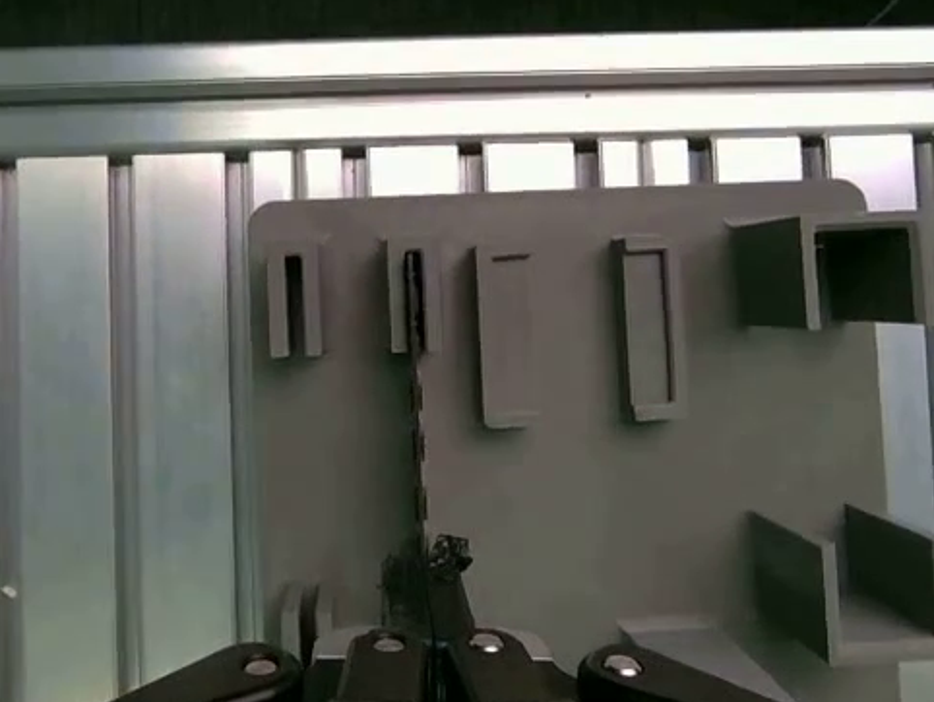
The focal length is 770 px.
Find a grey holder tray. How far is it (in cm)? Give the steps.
Location: (615, 427)
Edge pixels: (256, 468), (880, 446)
Span in pixels = sqrt((880 - 256)^2 + (468 - 446)^2) = 624 px
True span ≈ 20.6 cm
Depth = focal length * true span / span in pixels = 770 * 20.6 / 624 = 25.4 cm
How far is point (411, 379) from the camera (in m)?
0.238
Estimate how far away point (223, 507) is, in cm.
25.4
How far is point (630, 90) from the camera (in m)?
0.265
